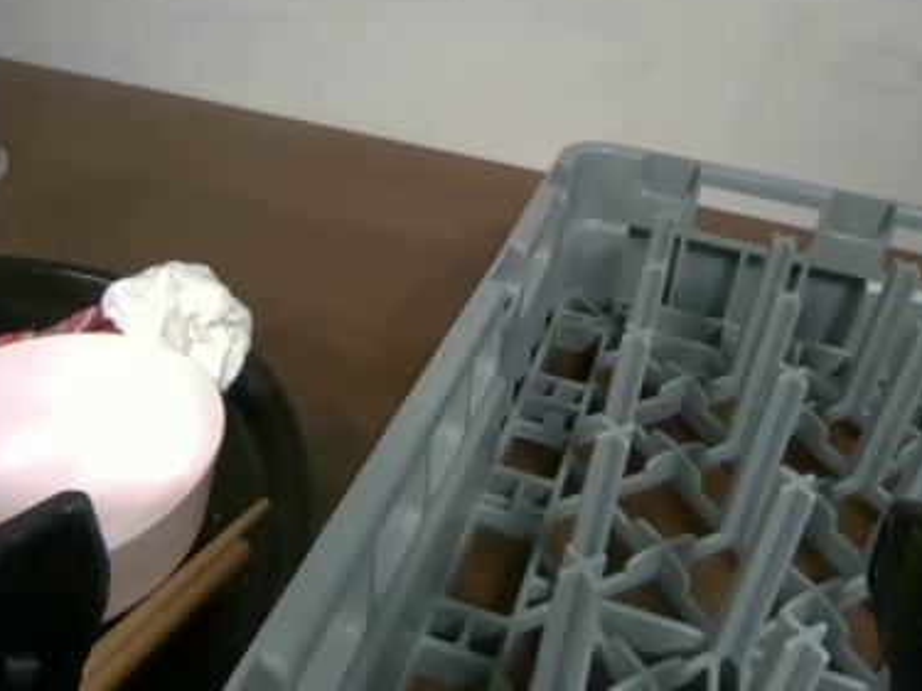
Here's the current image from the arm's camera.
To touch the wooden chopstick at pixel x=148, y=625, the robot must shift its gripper 10.4 centimeters to the left, 14.2 centimeters down and 10.5 centimeters forward.
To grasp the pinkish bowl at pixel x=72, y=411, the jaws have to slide left.
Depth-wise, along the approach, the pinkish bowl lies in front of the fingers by 18.6 centimeters.
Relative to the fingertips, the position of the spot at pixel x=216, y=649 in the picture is lower.
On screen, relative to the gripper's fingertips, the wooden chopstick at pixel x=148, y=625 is lower.
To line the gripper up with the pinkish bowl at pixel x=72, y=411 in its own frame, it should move 16.2 centimeters to the left and 12.0 centimeters down.
